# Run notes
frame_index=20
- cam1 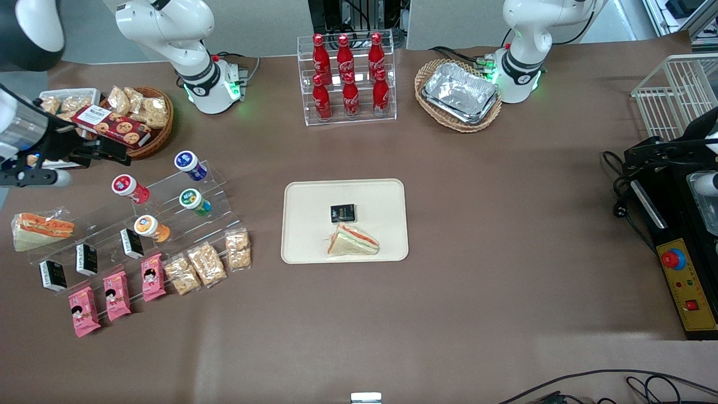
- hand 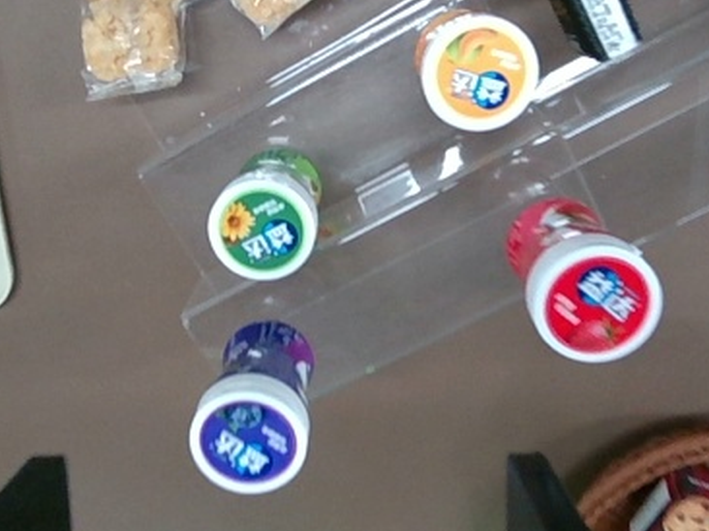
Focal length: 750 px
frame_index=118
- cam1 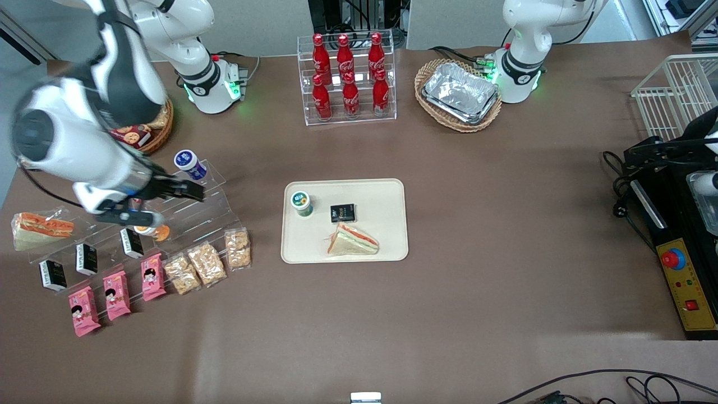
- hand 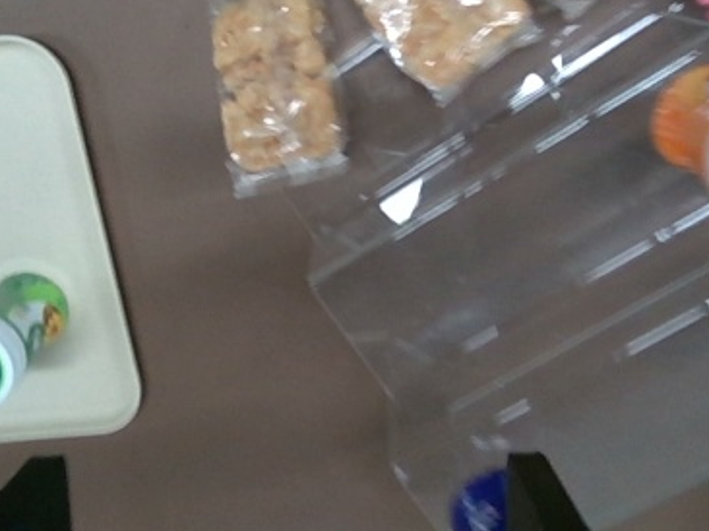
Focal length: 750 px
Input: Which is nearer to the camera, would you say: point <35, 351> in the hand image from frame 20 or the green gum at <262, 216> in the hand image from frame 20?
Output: The green gum at <262, 216> in the hand image from frame 20, by the look of it.
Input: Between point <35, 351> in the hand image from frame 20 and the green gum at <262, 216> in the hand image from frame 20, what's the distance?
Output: Close to 31.9 centimeters.
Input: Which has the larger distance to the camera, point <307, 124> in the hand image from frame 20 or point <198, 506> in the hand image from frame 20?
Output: Farther: point <198, 506> in the hand image from frame 20
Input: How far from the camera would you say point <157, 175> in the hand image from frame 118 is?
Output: Approximately 45.9 centimeters.
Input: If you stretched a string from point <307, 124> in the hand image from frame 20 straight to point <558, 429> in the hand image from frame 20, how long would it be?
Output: Roughly 31.5 centimeters in a straight line.
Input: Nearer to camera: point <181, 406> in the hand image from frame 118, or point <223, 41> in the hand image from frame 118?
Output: Point <223, 41> in the hand image from frame 118, it seems.
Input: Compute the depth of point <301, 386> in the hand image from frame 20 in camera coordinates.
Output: 37.6 centimeters or so.
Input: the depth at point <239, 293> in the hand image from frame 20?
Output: That's 42.1 centimeters.
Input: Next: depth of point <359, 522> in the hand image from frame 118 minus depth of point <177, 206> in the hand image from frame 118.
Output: My estimate is 7.8 centimeters.
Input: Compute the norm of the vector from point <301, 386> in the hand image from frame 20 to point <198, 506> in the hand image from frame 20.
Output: It's about 32.4 centimeters.
